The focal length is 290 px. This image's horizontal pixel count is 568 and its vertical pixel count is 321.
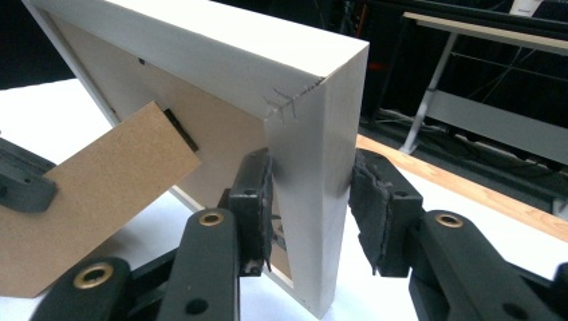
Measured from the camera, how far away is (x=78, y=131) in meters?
0.373

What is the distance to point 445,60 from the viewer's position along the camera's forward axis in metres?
1.388

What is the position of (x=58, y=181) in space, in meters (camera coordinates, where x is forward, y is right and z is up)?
(0.163, -0.127, -0.012)

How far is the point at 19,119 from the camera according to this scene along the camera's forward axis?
38.0 cm

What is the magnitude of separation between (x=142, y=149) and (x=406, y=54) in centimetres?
177.2

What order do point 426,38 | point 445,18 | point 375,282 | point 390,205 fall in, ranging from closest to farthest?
1. point 390,205
2. point 375,282
3. point 445,18
4. point 426,38

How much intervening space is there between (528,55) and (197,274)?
1835mm

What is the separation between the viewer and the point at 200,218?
6.7 centimetres

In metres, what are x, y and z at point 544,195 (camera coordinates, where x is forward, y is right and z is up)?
(1.494, 1.350, -0.185)

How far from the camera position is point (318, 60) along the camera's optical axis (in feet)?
0.230

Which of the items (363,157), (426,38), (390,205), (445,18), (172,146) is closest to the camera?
(390,205)

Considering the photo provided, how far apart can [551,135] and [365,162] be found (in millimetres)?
1751

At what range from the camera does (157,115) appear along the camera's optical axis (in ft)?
0.510

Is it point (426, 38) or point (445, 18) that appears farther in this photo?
point (426, 38)

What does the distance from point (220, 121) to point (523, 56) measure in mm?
1772

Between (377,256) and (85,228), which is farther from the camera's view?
(85,228)

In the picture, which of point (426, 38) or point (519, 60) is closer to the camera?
point (519, 60)

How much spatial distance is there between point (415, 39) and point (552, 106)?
29.20 inches

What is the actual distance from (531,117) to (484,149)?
37.2 cm

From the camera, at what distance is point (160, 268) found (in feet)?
0.211

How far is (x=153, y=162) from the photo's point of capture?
6.52 inches

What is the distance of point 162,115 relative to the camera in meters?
0.156

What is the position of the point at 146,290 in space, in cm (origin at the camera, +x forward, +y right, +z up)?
(6.3, -3.0, -2.8)
